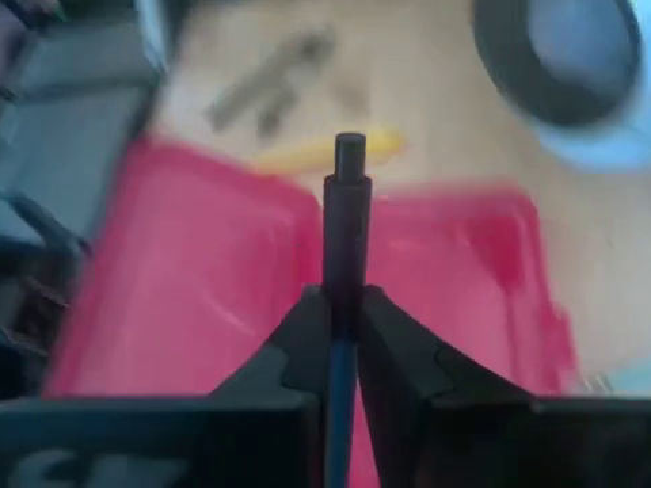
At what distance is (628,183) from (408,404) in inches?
12.09

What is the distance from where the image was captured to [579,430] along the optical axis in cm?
3.7

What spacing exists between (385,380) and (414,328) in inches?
0.46

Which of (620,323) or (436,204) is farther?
(436,204)

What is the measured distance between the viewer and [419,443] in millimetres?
67

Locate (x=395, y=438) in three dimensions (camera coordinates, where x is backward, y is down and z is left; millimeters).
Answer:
(-78, 34, -12)

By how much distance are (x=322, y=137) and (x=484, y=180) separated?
0.467 ft

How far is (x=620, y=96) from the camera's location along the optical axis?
0.756 ft

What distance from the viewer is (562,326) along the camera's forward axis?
27.1 centimetres

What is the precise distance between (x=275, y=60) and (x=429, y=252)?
0.909ft

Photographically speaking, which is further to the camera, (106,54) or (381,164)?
(106,54)

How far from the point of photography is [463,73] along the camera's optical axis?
0.386 m

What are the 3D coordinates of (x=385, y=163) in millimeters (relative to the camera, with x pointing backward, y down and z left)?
(-361, -65, -48)

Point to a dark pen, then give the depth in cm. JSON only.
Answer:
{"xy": [347, 216], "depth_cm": 9.1}

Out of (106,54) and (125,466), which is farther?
(106,54)

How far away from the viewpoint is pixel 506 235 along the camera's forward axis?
30.7 cm

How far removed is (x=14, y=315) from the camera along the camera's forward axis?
30.9 cm

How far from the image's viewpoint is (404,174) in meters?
0.351
